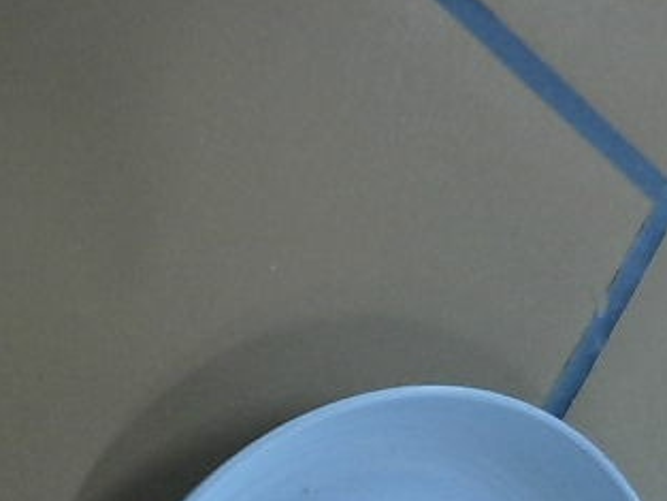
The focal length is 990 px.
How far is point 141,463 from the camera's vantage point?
0.861ft

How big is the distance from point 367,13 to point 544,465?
145 millimetres

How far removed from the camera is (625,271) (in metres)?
0.340

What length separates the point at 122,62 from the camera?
0.855 ft

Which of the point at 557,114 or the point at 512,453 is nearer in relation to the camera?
the point at 512,453

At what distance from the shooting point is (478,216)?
31.3 cm

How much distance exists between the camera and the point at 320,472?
10.82 inches

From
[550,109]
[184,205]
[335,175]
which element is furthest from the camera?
[550,109]

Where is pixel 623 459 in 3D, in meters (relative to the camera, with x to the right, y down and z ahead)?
(0.097, 0.071, 0.341)

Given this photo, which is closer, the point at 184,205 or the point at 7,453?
the point at 7,453

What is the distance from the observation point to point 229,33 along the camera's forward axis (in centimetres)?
27.5

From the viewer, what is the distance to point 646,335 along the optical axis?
0.345m

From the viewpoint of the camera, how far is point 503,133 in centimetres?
31.7

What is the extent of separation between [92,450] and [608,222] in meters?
0.183

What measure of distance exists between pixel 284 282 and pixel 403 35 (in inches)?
3.20

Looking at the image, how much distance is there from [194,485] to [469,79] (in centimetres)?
14.6

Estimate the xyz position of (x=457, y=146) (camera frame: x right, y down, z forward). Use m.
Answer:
(0.037, -0.031, 0.309)

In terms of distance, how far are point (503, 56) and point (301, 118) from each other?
71 millimetres

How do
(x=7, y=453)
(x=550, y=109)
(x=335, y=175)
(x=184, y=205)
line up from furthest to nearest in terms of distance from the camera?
(x=550, y=109) → (x=335, y=175) → (x=184, y=205) → (x=7, y=453)

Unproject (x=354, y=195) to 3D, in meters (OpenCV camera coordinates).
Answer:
(0.006, -0.016, 0.293)

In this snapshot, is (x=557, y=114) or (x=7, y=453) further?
(x=557, y=114)

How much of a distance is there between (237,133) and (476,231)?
0.084 m

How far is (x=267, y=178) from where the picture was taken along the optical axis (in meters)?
0.280
